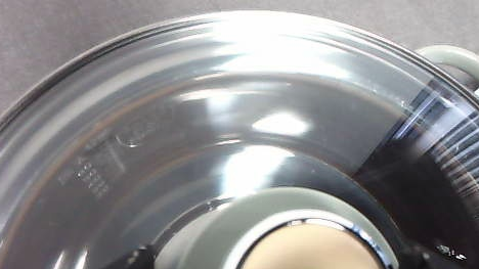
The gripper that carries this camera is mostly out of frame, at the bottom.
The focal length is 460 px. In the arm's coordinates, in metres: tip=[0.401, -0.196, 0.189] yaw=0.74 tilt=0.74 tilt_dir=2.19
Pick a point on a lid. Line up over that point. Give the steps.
Lid: pixel (186, 117)
Spot straight below the gripper: (277, 258)
Error right in the image ≈ -0.032 m
Error up in the image ≈ 0.064 m
Image right, in the arm's axes = (cos(yaw), sin(yaw)) = (cos(0.74), sin(0.74)) = (0.738, 0.674)
Image up, in the arm's axes = (-sin(yaw), cos(yaw)) = (-0.674, 0.738)
Move = error right × image right + error up × image up = -0.032 × (0.738, 0.674) + 0.064 × (-0.674, 0.738) = (-0.067, 0.026) m
Target = tip + move = (0.401, -0.196) + (-0.067, 0.026) = (0.334, -0.170) m
Length of the move = √((-0.067)² + 0.026²) = 0.072 m
Lined up before moving (within 0.02 m)? 0.072 ≥ 0.02, so no
